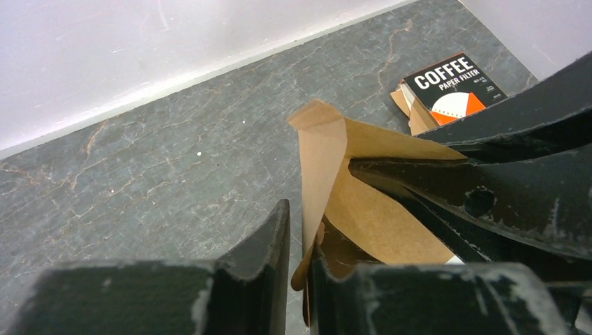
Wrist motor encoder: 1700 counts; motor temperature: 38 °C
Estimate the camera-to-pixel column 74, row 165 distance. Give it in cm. 53.4 centimeters.
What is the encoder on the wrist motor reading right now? 1700 counts
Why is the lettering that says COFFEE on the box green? The word COFFEE on the box is white, not green.
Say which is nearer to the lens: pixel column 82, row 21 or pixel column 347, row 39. Pixel column 82, row 21.
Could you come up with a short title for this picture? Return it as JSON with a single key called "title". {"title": "Gripper at the Edge of a Brown Paper Filter"}
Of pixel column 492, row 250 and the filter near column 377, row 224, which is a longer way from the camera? The filter near column 377, row 224.
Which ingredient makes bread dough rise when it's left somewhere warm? Yeast
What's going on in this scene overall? Dark gripper fingers at the bottom meet the edge of an open brown paper filter, while glossy black pieces reach into it from the right. Behind them, a box with printed lettering lies on a grey, veined surface that meets pale walls.
